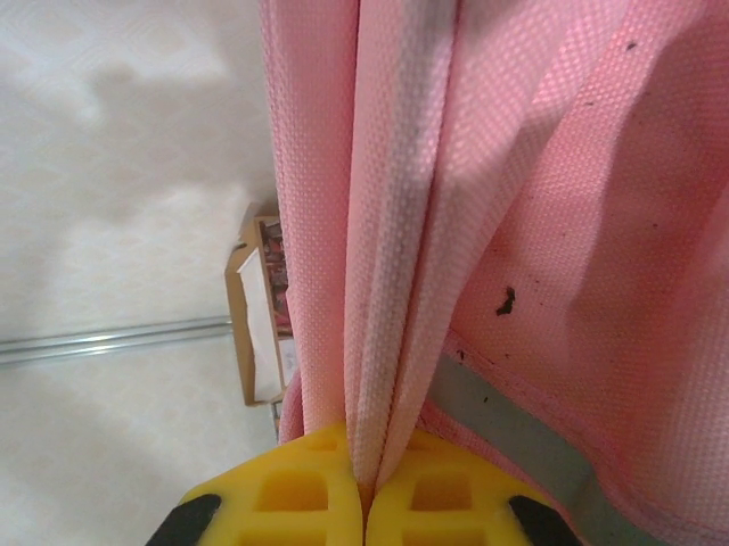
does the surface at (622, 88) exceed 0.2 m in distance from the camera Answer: no
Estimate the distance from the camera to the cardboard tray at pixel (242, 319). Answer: 0.698 m
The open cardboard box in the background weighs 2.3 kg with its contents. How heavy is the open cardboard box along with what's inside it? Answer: 2.3 kg
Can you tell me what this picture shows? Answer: A yellow gripper is pinching folds of pink woven fabric, with an open cardboard box and a pale patterned surface in the background.
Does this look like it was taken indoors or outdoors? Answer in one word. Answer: Indoors
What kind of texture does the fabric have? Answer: A coarse woven weave
